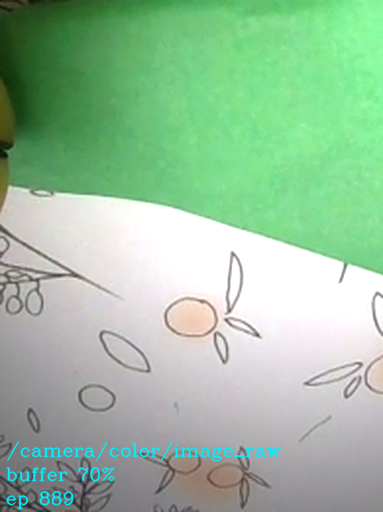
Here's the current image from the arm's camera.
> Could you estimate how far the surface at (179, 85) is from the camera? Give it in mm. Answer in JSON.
{"result_mm": 91}
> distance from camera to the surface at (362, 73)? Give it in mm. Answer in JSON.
{"result_mm": 89}
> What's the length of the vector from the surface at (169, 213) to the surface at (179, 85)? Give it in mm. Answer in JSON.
{"result_mm": 23}
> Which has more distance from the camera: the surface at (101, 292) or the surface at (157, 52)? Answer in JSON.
{"result": "surface at (101, 292)"}
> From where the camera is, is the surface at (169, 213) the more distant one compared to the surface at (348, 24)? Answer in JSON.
{"result": true}
